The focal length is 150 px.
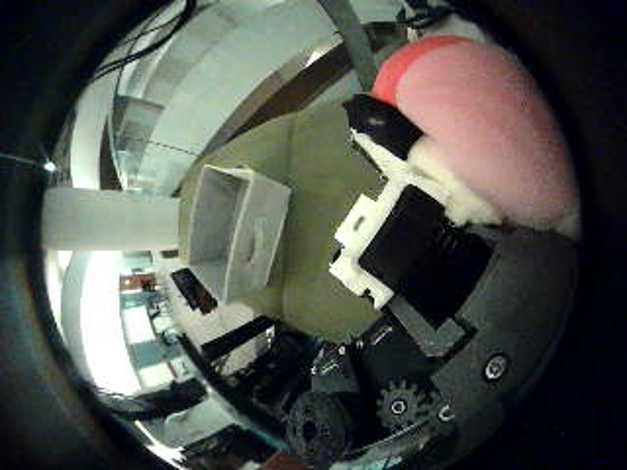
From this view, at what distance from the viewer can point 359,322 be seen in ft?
1.03

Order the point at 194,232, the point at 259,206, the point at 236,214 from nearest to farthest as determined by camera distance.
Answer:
the point at 259,206 → the point at 194,232 → the point at 236,214

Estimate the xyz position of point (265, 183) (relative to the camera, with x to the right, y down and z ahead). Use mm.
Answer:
(-99, -104, 300)

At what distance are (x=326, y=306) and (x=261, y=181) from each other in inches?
13.34

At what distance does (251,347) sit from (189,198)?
4.903 ft

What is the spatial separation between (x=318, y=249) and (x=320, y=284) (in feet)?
0.30

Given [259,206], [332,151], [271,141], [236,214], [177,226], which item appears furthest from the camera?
[177,226]

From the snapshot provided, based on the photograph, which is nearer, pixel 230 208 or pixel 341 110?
pixel 341 110

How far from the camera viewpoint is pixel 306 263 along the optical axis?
0.38 m

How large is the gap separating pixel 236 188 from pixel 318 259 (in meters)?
0.38

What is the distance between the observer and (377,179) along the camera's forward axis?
29.9 cm

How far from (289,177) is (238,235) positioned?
22.7cm

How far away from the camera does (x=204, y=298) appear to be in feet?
3.58

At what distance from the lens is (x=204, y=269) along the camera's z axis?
0.41m

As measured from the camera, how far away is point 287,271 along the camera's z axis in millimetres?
415

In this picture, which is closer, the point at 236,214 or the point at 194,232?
the point at 194,232

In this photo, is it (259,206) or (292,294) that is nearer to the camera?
(259,206)

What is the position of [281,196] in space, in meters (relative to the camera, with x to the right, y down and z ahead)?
(-0.078, -0.090, 0.371)

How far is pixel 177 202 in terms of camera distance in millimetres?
1112

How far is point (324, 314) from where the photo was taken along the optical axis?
0.36 m

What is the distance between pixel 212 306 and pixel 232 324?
37.3cm

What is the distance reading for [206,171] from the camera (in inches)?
14.05

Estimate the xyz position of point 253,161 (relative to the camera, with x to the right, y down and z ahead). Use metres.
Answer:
(-0.213, -0.258, 0.491)
